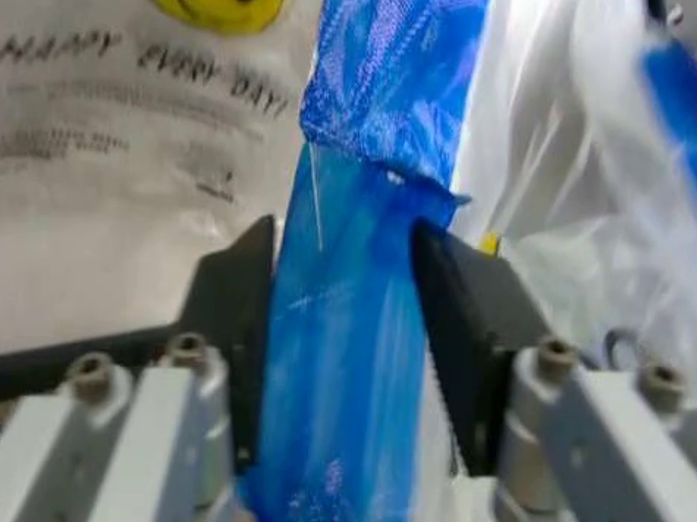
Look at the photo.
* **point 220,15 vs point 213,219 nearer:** point 220,15
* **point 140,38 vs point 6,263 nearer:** point 140,38
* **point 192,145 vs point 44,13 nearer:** point 44,13
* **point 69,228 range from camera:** 347 mm
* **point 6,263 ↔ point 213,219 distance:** 164 mm
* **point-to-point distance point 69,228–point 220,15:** 174 mm
